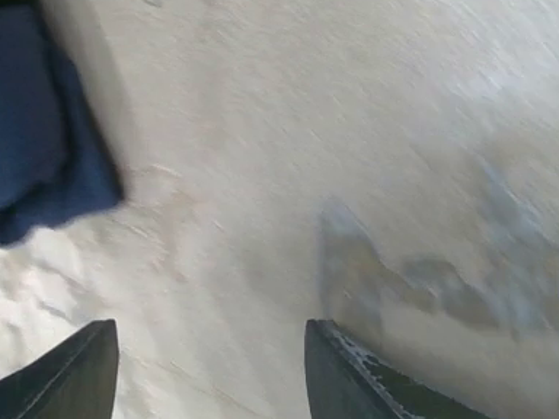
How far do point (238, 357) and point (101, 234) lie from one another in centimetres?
6.6

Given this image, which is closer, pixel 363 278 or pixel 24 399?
pixel 24 399

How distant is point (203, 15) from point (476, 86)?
70 millimetres

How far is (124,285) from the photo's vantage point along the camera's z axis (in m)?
0.21

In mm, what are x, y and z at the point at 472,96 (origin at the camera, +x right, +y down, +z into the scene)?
(34, -20, 115)

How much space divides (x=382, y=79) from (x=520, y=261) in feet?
0.14

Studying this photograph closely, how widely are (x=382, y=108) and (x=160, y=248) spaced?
90 mm

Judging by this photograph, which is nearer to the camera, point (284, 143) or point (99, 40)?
point (284, 143)

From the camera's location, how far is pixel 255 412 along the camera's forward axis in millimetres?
182

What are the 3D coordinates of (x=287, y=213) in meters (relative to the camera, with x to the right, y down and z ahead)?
(0.001, 0.001, 0.152)

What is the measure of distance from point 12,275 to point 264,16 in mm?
187

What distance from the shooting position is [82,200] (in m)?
0.19

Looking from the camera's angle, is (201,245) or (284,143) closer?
(284,143)

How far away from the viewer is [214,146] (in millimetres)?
162

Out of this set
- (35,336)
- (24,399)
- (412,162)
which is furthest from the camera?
(35,336)

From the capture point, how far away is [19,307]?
273 millimetres

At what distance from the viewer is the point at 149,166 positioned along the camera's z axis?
182 mm

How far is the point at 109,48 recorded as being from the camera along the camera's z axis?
17.9 centimetres

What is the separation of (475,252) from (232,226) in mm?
65

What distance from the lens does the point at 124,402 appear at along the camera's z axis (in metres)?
0.23

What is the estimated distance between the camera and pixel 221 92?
0.15 m

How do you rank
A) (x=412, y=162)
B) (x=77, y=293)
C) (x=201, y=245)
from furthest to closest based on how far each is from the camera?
(x=77, y=293)
(x=201, y=245)
(x=412, y=162)

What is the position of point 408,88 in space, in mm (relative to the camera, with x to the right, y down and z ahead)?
(24, -23, 122)
